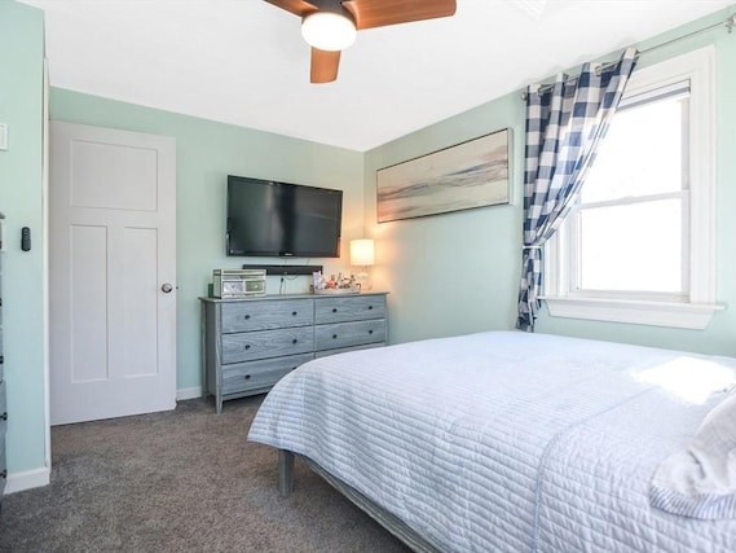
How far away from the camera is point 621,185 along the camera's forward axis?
8.17 feet

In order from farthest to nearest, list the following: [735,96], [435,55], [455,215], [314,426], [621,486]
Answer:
[455,215] → [435,55] → [735,96] → [314,426] → [621,486]

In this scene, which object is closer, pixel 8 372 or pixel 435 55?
pixel 8 372

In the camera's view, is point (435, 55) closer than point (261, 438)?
No

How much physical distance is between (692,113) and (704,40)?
0.36 meters

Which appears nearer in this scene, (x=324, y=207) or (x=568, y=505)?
(x=568, y=505)

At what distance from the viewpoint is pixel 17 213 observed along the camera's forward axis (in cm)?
198

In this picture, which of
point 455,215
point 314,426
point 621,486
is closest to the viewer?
point 621,486

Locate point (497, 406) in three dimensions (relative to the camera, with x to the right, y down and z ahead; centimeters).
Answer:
(37, 36, 115)

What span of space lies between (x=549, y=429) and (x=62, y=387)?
317cm

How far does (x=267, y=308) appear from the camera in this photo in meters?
3.25

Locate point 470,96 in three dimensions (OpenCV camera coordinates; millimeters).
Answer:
(765, -1342, 3058)

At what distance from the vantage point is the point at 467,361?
5.54 ft

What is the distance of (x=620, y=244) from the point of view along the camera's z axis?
2.50 metres

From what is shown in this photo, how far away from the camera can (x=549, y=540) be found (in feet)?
2.83

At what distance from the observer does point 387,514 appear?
1334 mm

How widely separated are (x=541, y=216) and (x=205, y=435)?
2.58 m

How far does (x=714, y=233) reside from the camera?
2.03m

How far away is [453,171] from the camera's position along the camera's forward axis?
3373 mm

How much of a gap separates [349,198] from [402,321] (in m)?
1.41

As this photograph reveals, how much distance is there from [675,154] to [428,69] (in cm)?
154

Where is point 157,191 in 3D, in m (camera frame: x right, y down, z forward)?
(-1.58, -0.64, 3.17)

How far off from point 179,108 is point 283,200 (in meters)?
1.06
